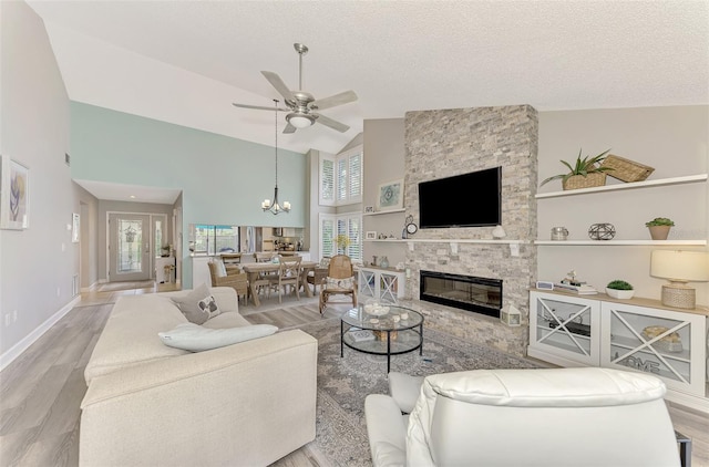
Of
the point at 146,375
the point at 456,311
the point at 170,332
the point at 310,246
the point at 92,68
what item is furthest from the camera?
the point at 310,246

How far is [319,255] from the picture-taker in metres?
8.23

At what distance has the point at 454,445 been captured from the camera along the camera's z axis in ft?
2.44

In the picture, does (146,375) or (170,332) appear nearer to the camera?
(146,375)

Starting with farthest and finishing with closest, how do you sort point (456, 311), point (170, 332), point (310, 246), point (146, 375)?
point (310, 246) > point (456, 311) > point (170, 332) > point (146, 375)

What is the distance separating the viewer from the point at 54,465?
63.2 inches

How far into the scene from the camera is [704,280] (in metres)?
2.06

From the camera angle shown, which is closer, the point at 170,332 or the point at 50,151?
the point at 170,332

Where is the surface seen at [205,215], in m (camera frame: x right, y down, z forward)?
(-3.55, -0.44, 6.63)

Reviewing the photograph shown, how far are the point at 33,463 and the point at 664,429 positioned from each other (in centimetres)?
295

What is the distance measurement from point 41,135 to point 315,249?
564 centimetres

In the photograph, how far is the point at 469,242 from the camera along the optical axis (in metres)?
3.71

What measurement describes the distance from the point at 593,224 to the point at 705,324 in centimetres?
113

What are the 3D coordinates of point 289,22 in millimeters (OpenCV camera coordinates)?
(-553, -1799, 2375)

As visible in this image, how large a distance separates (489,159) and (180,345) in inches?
145

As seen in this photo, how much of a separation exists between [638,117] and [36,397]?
581 cm

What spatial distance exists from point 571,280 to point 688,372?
100 centimetres

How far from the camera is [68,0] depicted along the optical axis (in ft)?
9.31

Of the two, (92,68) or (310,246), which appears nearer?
(92,68)

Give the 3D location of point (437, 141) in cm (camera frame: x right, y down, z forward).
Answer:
(124, -139, 420)

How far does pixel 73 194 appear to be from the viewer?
529cm

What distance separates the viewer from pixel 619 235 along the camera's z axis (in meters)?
2.72

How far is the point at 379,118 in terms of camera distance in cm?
536
